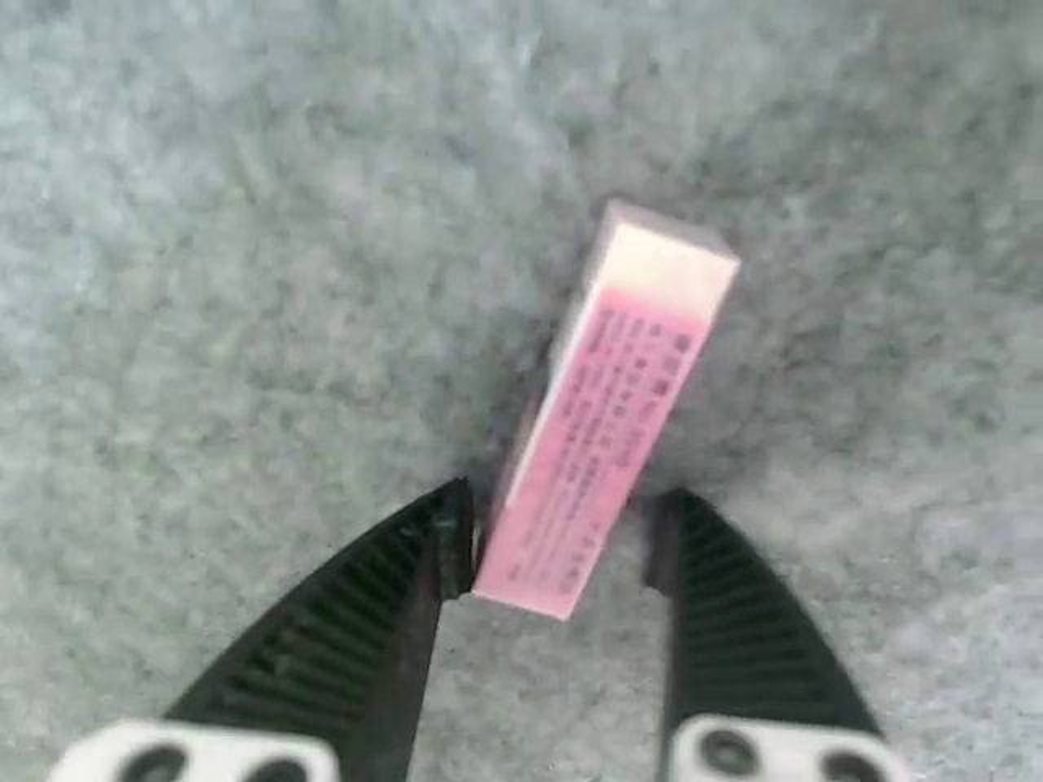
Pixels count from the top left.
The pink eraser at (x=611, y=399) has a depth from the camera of 10.0 centimetres.
